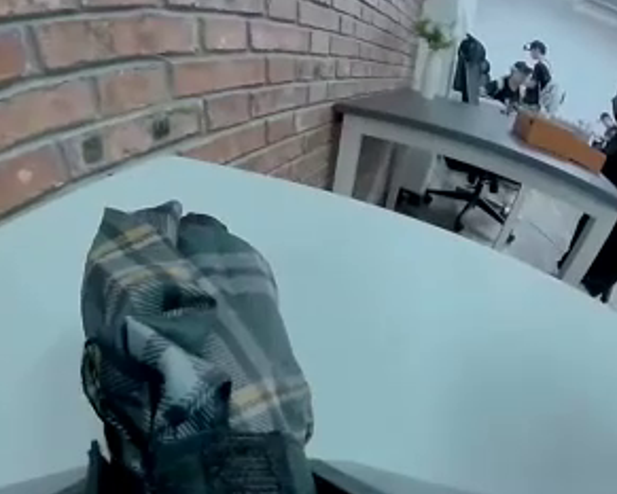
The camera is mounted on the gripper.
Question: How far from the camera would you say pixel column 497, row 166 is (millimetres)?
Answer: Estimated at 834 mm.

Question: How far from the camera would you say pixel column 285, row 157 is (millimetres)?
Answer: Maybe 791 mm.

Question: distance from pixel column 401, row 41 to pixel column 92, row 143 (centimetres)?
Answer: approx 165.6 cm

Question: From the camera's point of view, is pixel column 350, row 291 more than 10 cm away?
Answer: yep

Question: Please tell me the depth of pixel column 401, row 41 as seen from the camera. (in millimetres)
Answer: The camera is 1532 mm from pixel column 401, row 41.

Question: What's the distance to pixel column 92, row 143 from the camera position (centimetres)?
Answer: Close to 32.5 cm.

